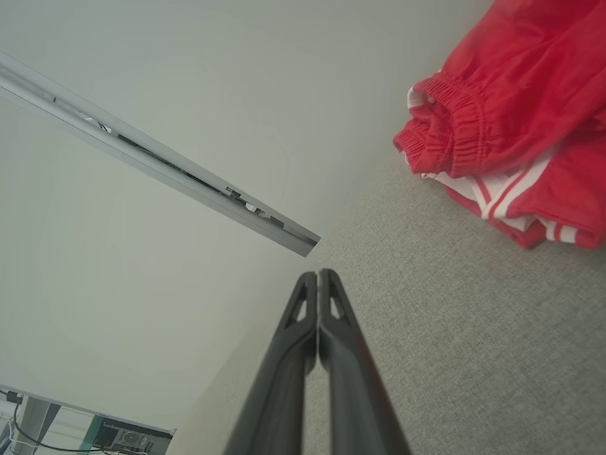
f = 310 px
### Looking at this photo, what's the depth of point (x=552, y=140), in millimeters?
Estimated at 175 millimeters.

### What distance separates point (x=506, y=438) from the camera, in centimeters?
I'd estimate 14 centimeters.

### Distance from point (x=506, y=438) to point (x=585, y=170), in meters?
I get 0.14 meters.

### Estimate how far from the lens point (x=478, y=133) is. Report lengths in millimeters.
Around 193 millimeters.

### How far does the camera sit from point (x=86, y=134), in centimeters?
Around 65 centimeters.

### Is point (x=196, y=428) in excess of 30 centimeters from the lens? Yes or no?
Yes

